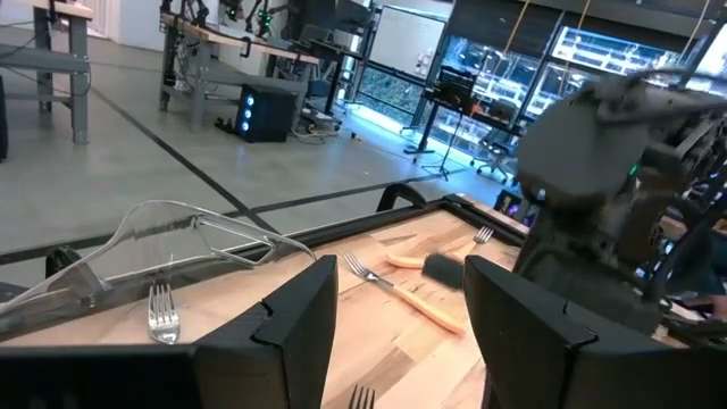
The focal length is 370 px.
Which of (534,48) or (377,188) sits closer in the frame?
(377,188)

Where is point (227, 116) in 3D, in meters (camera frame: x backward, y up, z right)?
(-3.398, 0.852, -1.294)

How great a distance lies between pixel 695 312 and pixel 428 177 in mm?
2891

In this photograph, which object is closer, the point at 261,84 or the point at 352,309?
the point at 352,309

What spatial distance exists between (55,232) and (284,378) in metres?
1.924

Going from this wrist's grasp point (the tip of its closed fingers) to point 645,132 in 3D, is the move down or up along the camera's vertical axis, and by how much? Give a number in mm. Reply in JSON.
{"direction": "up", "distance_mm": 58}

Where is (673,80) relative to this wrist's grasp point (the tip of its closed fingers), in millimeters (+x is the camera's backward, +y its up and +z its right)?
(-92, 90, 159)

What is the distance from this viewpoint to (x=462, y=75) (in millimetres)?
3537

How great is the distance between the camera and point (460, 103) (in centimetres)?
360.0

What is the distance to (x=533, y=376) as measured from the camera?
2.78 inches

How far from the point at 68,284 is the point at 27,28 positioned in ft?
10.203

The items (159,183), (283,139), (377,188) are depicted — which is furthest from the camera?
(283,139)

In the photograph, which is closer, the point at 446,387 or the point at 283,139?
the point at 446,387

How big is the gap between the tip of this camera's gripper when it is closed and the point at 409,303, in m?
0.396

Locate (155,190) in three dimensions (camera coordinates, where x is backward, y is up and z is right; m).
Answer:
(-2.008, 0.099, -1.166)

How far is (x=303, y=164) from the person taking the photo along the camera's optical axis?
2996 mm

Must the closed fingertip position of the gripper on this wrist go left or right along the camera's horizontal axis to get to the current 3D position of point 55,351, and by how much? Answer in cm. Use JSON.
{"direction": "left", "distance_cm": 4.0}

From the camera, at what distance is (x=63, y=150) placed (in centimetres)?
211.4

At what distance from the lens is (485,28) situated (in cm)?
412.4

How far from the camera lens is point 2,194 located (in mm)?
1618

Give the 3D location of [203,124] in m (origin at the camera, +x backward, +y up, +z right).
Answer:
(-3.159, 0.724, -1.410)

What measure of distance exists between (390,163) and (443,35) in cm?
184.0

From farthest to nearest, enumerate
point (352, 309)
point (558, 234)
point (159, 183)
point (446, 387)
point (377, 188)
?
point (377, 188) → point (159, 183) → point (352, 309) → point (446, 387) → point (558, 234)

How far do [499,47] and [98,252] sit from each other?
14.819 feet

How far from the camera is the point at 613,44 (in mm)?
3703

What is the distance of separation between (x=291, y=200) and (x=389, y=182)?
1087mm

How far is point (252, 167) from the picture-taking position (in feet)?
8.650
